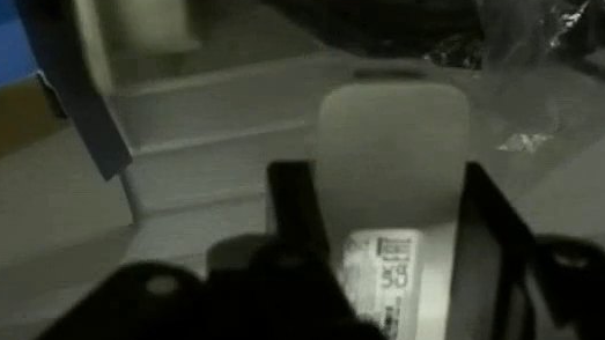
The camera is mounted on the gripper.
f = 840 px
Operator: Tell me the distance from the camera to the surface at (86,44).
Robot: 141 millimetres
Operator: Could you estimate how far the surface at (59,192) is from the camera?
Robot: 387 millimetres
Operator: Distance, the surface at (178,231) to the surface at (41,292)?
Robot: 73 millimetres
Operator: What's the distance between the surface at (10,75) and the surface at (59,192)?
Robot: 98 millimetres
Operator: Guess how far the surface at (186,245) is from the lens.
Robot: 396 millimetres
Operator: In this photo, does the surface at (10,75) lie less than 500 millimetres from the point the shot was taken from? (Y/N)
Robot: Y
Operator: what depth is the surface at (41,292) at
Robot: 397 millimetres
Operator: What's the distance to the surface at (178,231) from the camera position?
Robot: 394 millimetres
